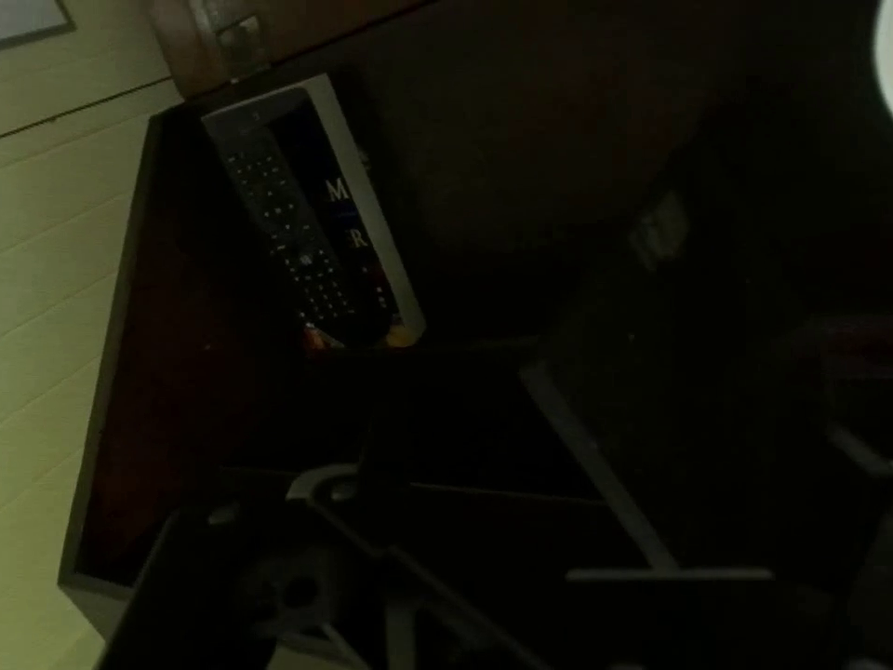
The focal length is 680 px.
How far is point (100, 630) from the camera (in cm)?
45.1
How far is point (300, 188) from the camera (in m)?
0.439
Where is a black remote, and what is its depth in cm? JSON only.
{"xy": [292, 214], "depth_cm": 45.3}
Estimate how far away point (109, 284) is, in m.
0.947
